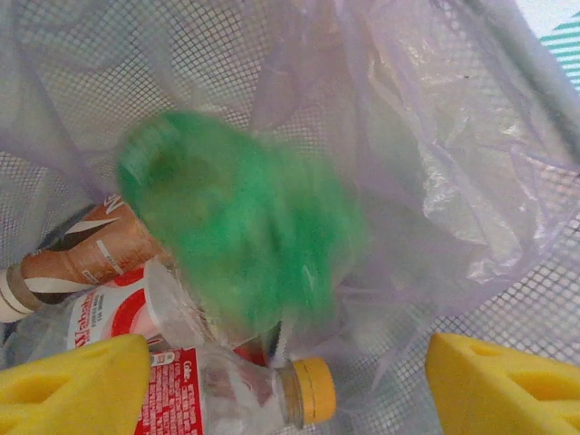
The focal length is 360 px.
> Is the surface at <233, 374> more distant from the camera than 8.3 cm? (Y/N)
Y.
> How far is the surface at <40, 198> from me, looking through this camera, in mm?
Roughly 207 mm.
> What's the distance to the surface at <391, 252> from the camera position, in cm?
It's roughly 15.7 cm from the lens.
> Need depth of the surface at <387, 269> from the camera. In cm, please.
16.4 cm or so.
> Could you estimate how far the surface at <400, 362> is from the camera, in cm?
Around 18.0 cm.
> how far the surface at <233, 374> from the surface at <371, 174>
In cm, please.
approx 10.8 cm
